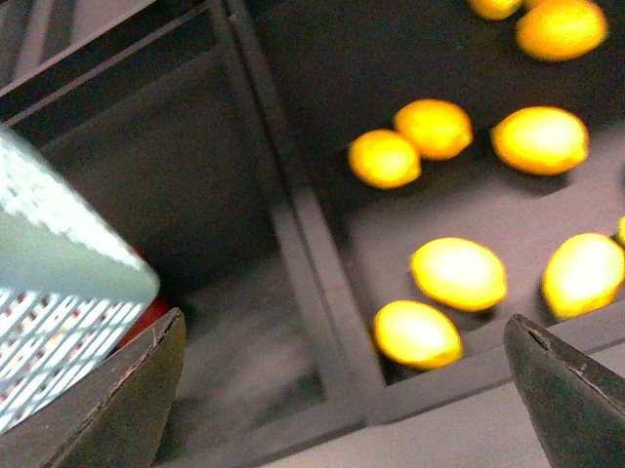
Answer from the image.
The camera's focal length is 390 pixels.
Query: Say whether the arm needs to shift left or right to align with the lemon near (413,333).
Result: right
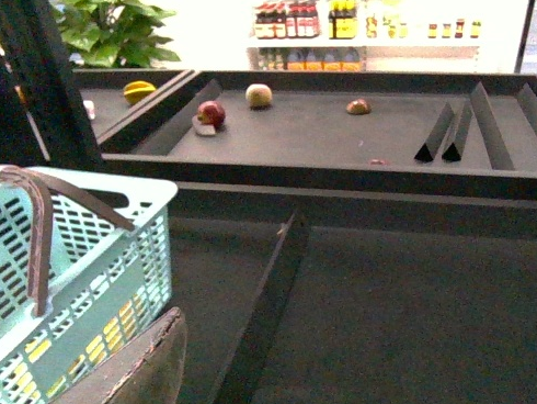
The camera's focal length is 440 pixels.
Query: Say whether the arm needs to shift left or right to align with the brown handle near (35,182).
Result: left
